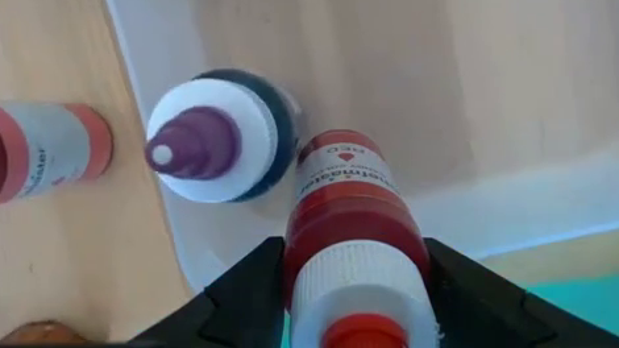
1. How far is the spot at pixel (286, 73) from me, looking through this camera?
About 18.3cm from the camera.
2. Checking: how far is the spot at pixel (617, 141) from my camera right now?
Approximately 18.1cm.
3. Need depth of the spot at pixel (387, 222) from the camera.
Maybe 8.8cm.
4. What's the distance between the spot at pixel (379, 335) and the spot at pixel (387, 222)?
It comes to 2.5cm.
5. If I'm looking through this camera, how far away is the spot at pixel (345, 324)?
About 7.2cm.
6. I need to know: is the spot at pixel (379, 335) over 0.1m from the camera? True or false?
False
